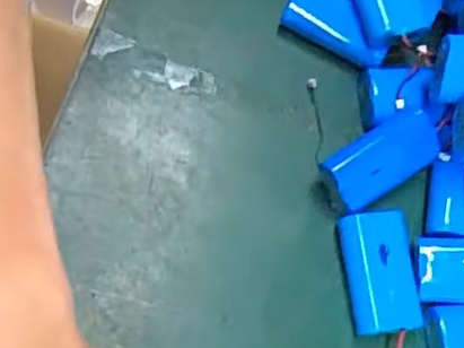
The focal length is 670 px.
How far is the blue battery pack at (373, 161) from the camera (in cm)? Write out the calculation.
Opposite edges: (329, 195), (436, 124)
Physical span ≈ 7.5 cm
Span in pixels = √((436 − 329)² + (195 − 124)²) = 128 px
Distance = focal length × physical span ÷ span in pixels = 670 × 7.5 ÷ 128 = 39.3 cm
